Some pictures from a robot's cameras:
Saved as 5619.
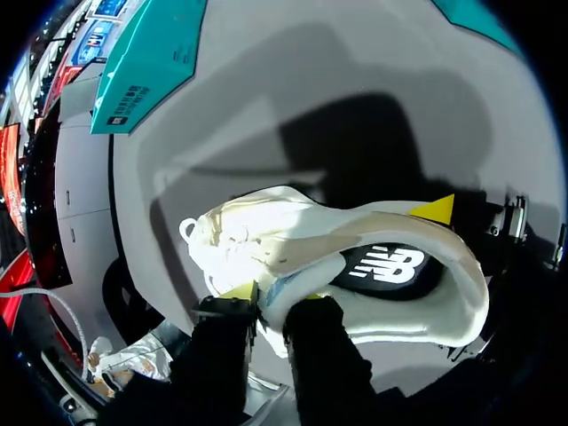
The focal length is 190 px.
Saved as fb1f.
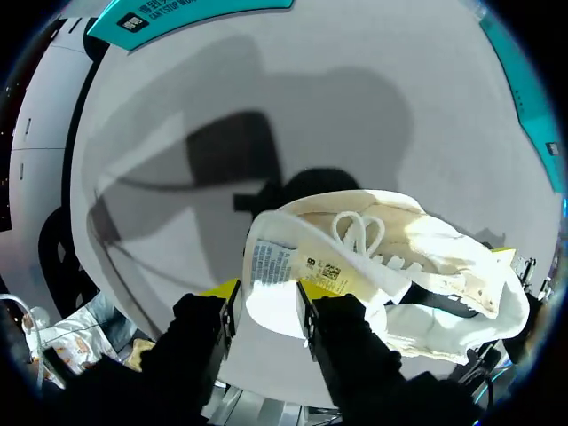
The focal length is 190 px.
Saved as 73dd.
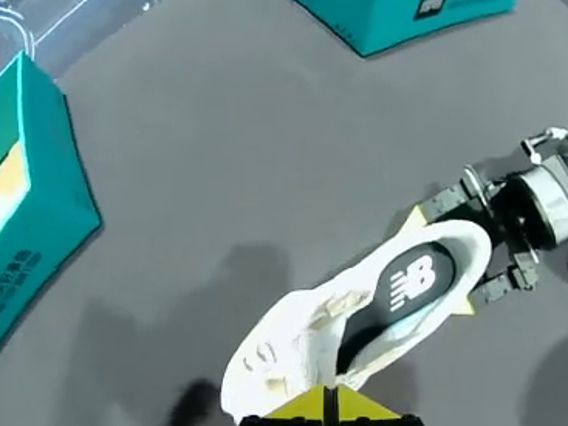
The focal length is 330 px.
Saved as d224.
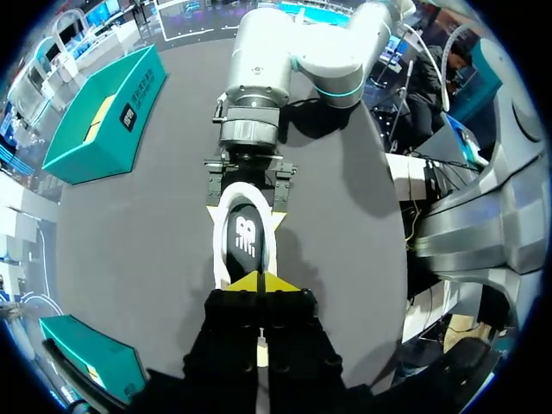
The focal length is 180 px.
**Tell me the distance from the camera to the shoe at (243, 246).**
roughly 26.5 centimeters

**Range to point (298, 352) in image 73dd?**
roughly 25.5 centimeters

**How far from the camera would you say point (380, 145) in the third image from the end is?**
roughly 14.1 centimeters

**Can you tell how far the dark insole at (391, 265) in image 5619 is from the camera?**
roughly 12.4 centimeters

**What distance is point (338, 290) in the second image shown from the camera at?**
roughly 10.6 centimeters

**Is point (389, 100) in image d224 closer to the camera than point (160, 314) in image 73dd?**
no

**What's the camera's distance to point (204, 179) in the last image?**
roughly 33.0 centimeters

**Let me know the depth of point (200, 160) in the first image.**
roughly 25.4 centimeters

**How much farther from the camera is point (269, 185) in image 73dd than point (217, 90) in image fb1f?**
20.8 centimeters

